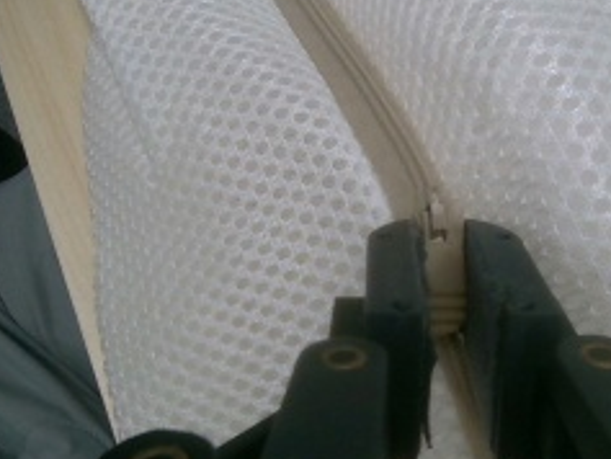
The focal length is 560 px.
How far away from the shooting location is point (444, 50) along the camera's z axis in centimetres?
11.1

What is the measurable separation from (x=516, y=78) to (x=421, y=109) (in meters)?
0.02

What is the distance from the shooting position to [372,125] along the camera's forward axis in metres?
0.11

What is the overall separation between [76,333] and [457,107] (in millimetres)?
214

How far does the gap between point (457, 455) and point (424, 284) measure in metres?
0.03

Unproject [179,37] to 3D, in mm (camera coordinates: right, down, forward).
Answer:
(-27, -43, 129)

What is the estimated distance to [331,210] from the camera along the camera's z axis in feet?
0.33

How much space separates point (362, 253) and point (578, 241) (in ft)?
0.12

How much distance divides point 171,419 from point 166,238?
0.04 metres

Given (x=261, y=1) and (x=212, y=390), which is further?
(x=261, y=1)

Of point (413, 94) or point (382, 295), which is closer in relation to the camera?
point (382, 295)

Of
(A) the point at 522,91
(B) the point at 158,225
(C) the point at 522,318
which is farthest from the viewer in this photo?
(B) the point at 158,225

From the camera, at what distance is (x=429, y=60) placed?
0.11m

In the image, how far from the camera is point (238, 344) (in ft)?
0.34

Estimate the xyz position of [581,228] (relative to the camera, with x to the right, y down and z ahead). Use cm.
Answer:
(4.7, 0.0, 9.0)

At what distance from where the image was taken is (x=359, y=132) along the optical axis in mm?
109

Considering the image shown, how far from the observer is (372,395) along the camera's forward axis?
6.1cm

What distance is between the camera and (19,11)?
0.23m

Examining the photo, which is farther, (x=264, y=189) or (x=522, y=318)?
(x=264, y=189)

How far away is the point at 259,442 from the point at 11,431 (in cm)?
22.1

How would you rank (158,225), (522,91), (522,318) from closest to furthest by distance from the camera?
(522,318) < (522,91) < (158,225)

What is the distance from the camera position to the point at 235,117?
11.4cm

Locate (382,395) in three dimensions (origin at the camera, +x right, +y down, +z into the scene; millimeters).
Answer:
(9, 18, 61)
